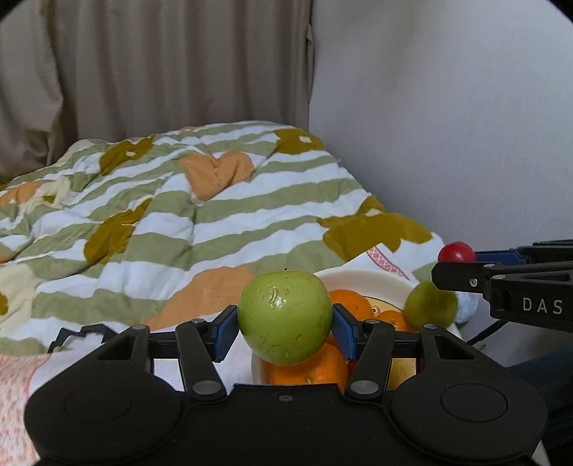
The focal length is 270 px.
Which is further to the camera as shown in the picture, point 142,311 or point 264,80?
point 264,80

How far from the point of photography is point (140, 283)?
1.443 feet

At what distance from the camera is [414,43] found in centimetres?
53.4

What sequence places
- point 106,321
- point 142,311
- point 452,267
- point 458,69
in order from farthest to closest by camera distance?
point 458,69 → point 142,311 → point 106,321 → point 452,267

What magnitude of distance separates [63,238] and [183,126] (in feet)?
2.67

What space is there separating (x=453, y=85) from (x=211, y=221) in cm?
73.0

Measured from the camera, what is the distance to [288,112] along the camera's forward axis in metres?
1.23

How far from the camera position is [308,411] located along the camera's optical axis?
0.178ft

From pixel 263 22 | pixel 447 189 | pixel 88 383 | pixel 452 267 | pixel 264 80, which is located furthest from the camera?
pixel 264 80

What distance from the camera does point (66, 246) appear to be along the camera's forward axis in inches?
19.63

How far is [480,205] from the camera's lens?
0.56 meters

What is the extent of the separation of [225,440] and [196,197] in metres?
0.67

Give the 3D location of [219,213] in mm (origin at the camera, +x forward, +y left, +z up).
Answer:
(656, 170, 91)

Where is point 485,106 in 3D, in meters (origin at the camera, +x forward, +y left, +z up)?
(0.444, -0.482, 0.348)

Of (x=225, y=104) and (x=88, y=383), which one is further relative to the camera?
(x=225, y=104)

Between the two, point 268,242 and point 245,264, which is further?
point 268,242

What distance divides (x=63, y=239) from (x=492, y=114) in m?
1.11

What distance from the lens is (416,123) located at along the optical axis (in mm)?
666

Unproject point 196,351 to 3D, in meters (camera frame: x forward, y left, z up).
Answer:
(0.082, 0.030, -0.034)

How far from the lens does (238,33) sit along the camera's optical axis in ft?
2.86

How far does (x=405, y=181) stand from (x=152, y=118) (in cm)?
109.6

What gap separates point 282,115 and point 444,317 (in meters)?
1.31

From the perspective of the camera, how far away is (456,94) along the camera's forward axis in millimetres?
505
